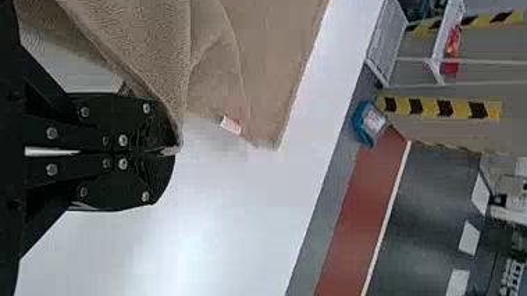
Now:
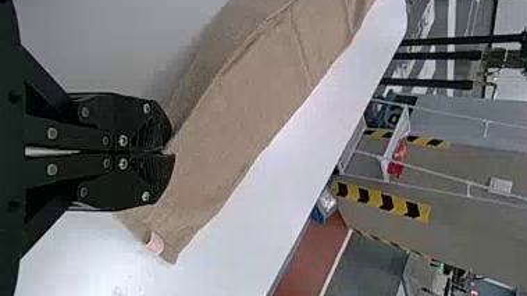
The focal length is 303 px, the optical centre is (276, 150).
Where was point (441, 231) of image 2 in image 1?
[518, 127]
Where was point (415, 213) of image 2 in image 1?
[481, 114]
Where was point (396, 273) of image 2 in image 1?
[472, 166]
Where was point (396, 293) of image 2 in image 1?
[474, 187]
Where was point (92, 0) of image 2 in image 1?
out of view
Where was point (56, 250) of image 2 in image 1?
out of view
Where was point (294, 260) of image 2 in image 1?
[351, 189]
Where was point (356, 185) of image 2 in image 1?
[405, 97]
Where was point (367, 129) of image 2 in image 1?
[409, 25]
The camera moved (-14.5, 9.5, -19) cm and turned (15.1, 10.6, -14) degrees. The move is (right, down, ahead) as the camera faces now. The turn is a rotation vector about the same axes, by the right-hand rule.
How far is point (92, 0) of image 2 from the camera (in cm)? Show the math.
Same point in image 1: out of view, so can't triangulate
Estimated depth ≈ 29.4 cm
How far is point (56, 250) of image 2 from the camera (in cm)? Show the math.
Same point in image 1: out of view, so can't triangulate
Estimated depth ≈ 30.0 cm
